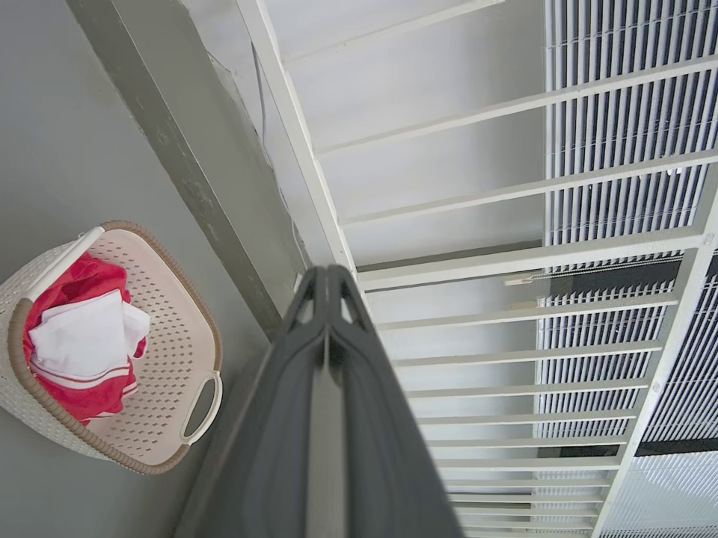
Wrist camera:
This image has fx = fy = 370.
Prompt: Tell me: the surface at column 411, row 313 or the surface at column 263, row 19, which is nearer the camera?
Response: The surface at column 263, row 19

